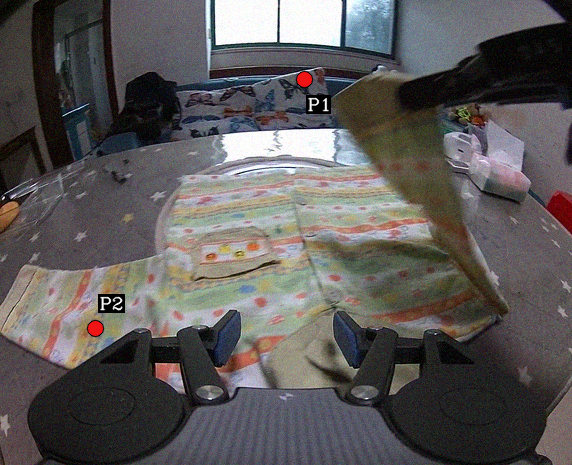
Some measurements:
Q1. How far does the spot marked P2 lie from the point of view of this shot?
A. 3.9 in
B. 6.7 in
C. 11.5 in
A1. B

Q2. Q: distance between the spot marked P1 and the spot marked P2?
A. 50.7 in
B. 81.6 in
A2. B

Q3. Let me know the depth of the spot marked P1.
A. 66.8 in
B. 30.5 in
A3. A

